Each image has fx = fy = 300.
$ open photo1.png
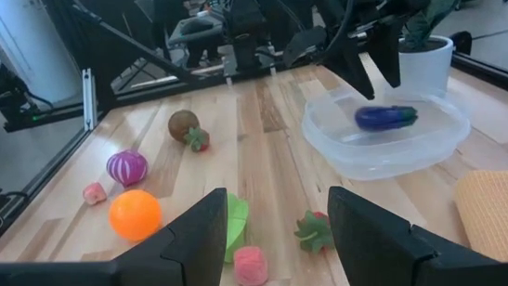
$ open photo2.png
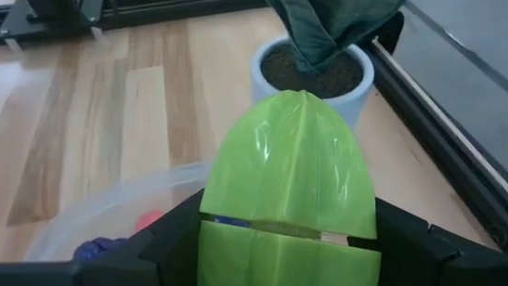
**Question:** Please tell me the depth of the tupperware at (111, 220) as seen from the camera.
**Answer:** 23.2 centimeters.

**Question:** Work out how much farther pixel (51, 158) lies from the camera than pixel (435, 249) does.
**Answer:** 21.2 centimeters.

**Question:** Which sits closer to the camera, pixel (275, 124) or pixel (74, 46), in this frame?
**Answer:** Pixel (275, 124).

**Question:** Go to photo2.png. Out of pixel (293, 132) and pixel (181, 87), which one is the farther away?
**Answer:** Pixel (181, 87).

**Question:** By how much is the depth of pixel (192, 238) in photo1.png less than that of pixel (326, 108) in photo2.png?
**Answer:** 2.3 centimeters.

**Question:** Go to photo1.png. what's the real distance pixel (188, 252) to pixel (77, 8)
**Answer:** 74.8 centimeters.

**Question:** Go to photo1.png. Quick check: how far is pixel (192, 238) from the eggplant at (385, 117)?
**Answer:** 38.0 centimeters.

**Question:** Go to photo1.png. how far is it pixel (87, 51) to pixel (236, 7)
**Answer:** 35.2 centimeters.

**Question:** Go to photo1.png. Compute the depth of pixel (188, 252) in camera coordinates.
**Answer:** 6.1 centimeters.

